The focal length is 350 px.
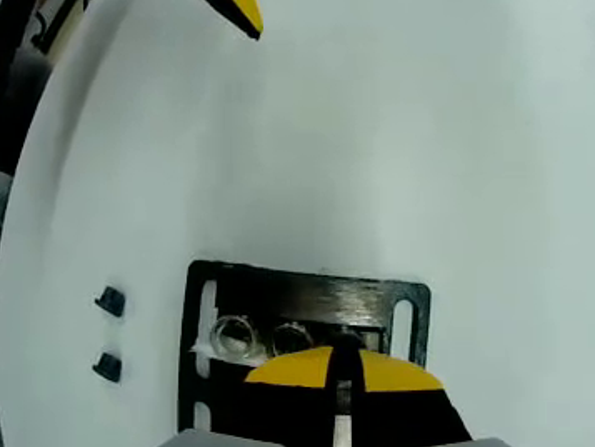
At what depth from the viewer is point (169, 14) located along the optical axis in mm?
246

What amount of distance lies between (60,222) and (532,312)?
0.327 meters

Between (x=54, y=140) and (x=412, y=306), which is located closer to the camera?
(x=412, y=306)

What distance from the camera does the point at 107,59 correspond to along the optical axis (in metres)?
0.241

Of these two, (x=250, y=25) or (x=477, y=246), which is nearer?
(x=250, y=25)

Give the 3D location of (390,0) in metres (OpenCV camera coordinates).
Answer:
(0.073, -0.179, 0.237)

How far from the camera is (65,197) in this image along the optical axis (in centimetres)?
21.9

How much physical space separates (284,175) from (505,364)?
0.604 feet

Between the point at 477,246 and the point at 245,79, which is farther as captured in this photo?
the point at 245,79

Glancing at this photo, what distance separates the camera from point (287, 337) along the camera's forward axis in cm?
14.7

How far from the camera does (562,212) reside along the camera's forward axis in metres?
0.197

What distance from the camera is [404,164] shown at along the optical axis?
0.210 m

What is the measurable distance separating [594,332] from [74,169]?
39.6 centimetres

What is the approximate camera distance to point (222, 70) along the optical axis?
0.754ft

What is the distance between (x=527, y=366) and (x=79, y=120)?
0.364 metres

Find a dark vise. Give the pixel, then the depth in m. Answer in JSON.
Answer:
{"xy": [309, 304], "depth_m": 0.153}

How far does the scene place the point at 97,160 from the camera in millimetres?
222

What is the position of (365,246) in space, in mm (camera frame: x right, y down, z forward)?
(39, 13, 202)
